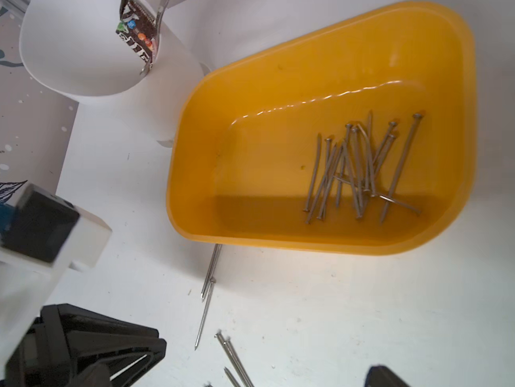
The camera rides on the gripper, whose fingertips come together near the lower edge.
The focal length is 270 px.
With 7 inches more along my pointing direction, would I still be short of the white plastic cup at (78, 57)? yes
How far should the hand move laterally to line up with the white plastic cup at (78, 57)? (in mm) left by 180
